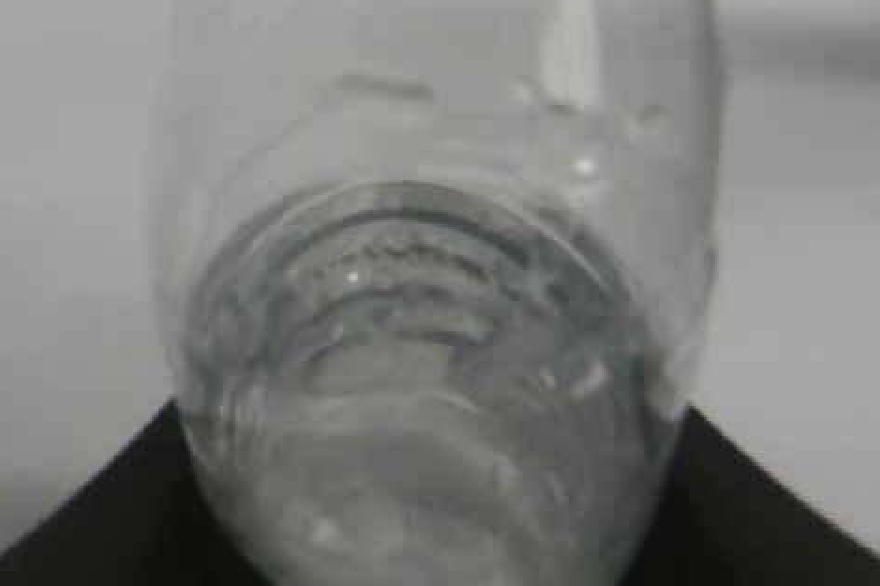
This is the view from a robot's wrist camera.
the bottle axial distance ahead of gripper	6.7 in
